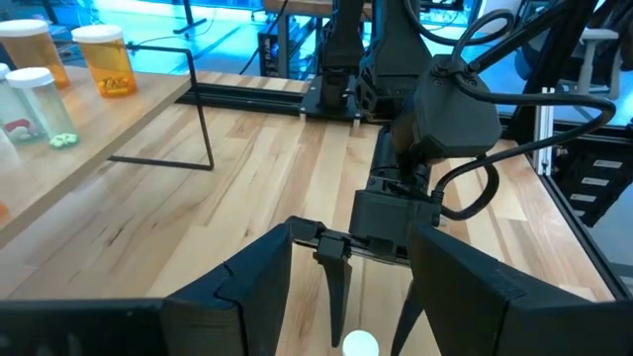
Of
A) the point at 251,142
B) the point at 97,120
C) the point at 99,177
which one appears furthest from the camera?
the point at 251,142

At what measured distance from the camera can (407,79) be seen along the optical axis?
0.299 m

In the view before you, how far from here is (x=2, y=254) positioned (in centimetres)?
36.0

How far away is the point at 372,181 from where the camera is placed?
0.934 ft

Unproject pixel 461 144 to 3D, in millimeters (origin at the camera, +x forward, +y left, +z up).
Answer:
(217, -96, 25)

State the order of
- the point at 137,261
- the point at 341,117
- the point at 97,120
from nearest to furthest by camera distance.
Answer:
the point at 97,120 < the point at 137,261 < the point at 341,117

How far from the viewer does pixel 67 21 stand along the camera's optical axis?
11.025ft

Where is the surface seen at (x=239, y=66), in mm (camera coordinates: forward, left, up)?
(3058, 765, 1094)

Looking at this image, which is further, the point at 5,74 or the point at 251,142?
the point at 251,142

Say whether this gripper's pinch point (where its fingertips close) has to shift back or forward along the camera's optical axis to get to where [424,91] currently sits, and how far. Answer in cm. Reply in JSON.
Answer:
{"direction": "forward", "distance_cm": 11.6}

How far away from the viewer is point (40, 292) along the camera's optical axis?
32.6cm

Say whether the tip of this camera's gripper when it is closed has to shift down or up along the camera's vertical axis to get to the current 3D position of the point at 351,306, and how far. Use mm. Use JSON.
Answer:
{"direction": "down", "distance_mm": 110}

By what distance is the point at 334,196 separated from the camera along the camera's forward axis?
0.466 m

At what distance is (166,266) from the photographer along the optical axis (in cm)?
35.8

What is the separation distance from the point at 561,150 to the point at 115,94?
2.448 ft

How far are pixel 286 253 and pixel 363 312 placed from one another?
26.5 centimetres

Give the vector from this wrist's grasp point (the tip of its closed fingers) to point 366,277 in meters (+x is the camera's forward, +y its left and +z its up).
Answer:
(0.250, -0.042, -0.089)

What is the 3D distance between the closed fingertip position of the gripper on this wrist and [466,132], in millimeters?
151

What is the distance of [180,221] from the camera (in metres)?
0.415

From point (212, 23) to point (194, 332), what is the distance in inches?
182.76

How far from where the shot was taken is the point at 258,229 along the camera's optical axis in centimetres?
40.8

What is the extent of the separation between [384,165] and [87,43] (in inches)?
12.51

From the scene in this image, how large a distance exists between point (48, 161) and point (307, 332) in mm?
268

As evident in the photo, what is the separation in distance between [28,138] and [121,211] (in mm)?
165

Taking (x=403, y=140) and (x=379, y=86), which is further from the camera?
(x=379, y=86)

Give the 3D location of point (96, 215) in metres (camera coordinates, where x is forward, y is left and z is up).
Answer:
(0.416, 0.293, -0.045)

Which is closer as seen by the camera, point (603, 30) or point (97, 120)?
point (97, 120)
